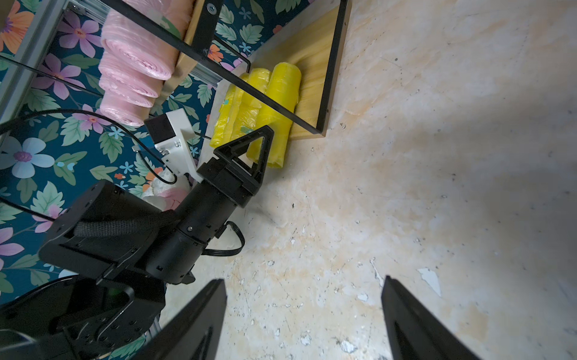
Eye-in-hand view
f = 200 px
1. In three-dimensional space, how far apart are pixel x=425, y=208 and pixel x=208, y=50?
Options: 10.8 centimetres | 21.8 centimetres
21.8 centimetres
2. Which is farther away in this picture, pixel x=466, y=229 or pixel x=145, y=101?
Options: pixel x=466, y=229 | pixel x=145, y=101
pixel x=145, y=101
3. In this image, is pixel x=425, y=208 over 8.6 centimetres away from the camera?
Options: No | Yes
Yes
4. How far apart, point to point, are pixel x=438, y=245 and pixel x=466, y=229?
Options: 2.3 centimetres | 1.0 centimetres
2.3 centimetres
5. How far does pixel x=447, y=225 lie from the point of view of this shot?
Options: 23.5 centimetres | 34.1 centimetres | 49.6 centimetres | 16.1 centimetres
16.1 centimetres
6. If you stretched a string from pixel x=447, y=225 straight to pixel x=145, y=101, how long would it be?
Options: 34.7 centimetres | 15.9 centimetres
34.7 centimetres
